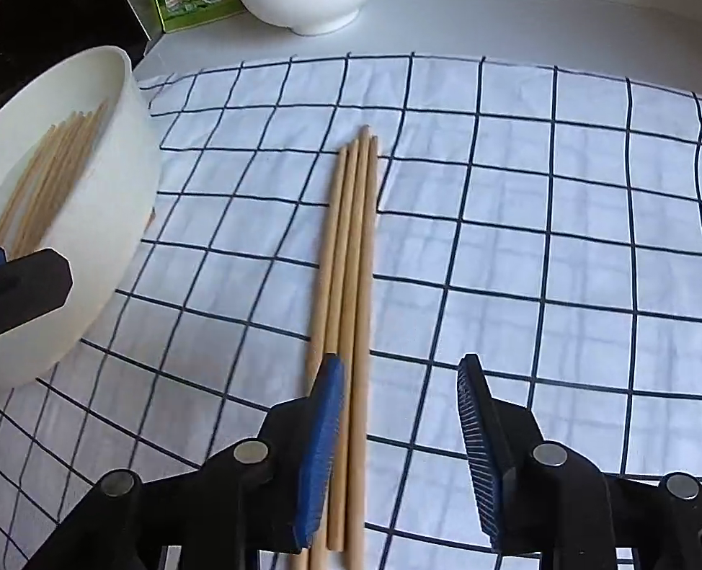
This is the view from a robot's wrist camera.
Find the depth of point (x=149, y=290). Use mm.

255 millimetres

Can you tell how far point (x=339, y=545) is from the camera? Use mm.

165 millimetres

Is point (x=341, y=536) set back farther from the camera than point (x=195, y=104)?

Nope

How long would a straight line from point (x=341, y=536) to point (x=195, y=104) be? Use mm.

322 millimetres

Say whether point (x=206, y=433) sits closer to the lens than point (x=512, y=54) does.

Yep

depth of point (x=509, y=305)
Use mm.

199 millimetres

